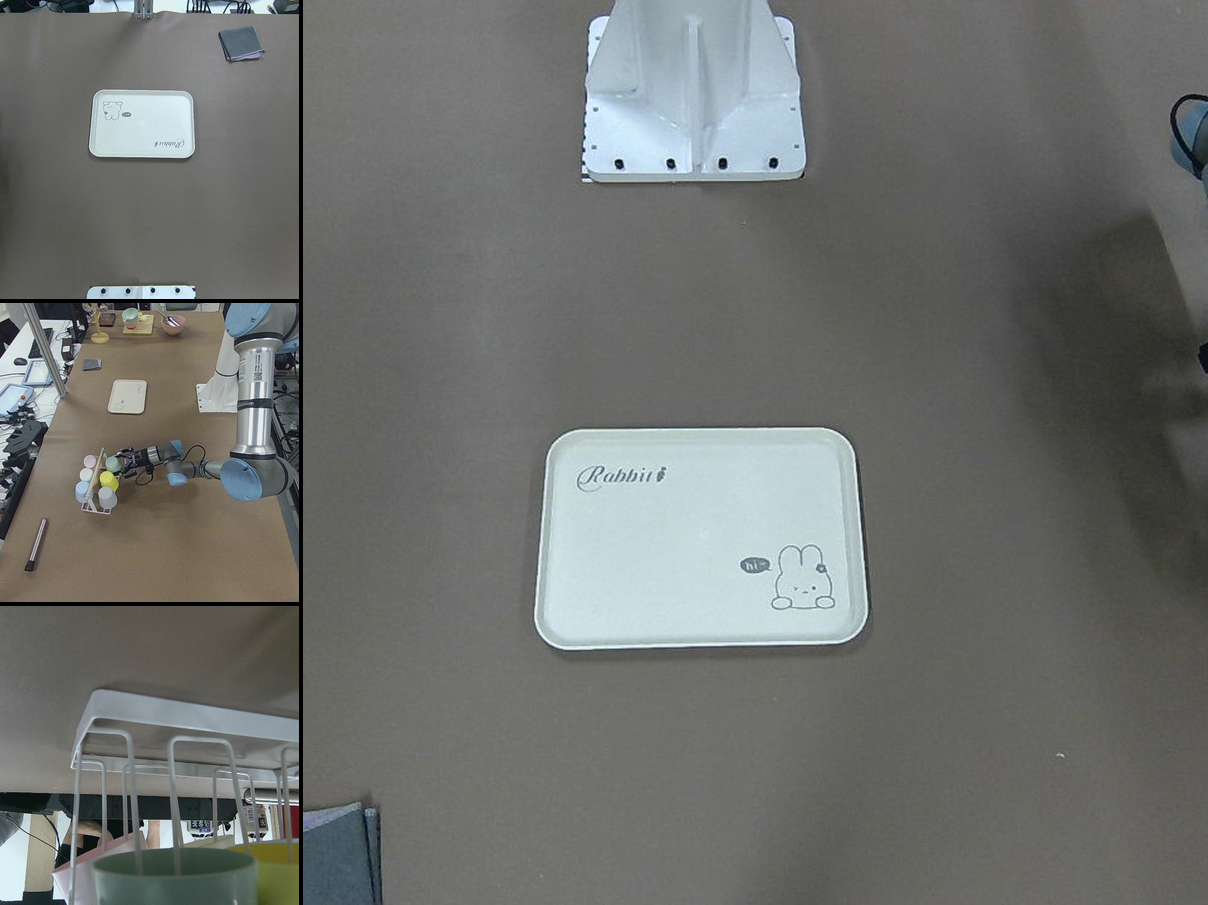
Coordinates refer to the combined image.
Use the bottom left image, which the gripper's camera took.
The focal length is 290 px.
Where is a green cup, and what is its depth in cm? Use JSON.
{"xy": [174, 876], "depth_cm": 10.3}
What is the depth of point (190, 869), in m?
0.16
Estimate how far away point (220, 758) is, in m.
0.27
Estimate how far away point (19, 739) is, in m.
0.22
